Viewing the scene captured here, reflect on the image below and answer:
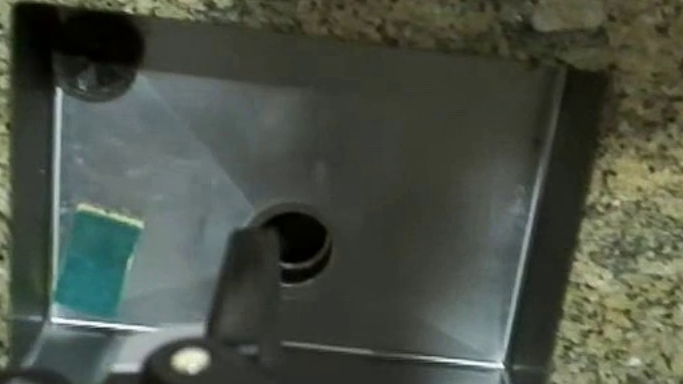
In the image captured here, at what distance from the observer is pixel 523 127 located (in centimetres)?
100.4

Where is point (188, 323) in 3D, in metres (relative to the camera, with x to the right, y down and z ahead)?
(-0.170, 0.146, 1.093)

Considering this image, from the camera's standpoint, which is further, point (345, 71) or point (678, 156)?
point (345, 71)

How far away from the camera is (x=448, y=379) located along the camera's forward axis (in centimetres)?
108.5

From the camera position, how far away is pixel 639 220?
2.920 feet

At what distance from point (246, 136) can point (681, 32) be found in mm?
439

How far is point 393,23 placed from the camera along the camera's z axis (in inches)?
31.80

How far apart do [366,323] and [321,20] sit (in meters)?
0.41

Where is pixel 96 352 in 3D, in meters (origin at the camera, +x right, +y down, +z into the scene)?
(-0.260, 0.170, 1.047)

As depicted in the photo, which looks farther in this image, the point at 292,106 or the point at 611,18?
the point at 292,106

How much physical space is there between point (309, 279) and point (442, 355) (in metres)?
0.18

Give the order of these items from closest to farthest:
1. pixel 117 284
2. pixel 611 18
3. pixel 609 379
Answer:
1. pixel 611 18
2. pixel 609 379
3. pixel 117 284

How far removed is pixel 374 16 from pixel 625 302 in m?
0.37

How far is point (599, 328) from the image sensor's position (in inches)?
36.87

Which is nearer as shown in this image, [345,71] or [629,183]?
[629,183]

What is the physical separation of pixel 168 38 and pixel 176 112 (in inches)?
3.10

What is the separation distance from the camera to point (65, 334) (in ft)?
3.50

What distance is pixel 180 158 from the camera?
1023 millimetres

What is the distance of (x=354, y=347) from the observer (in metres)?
1.11

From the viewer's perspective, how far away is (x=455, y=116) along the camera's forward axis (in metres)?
1.00

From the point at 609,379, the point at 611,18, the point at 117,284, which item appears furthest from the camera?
the point at 117,284

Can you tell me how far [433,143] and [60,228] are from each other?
40.3cm

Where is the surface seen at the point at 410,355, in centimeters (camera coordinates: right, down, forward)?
(7.9, 18.5, 111.0)
